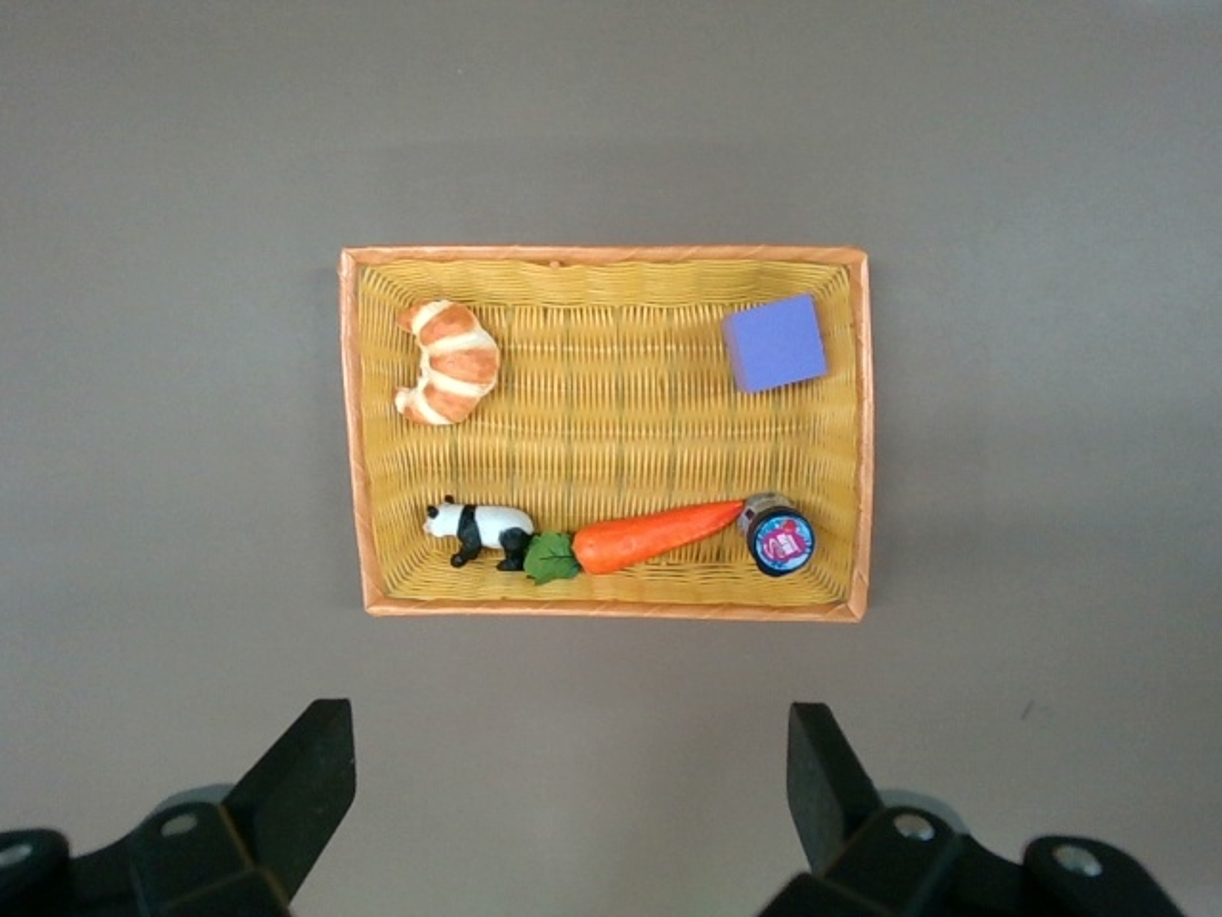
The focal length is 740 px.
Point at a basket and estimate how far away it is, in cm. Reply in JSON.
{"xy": [617, 415], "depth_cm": 62.0}
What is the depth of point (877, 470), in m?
0.62
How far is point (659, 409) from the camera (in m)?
0.62
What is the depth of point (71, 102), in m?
0.61
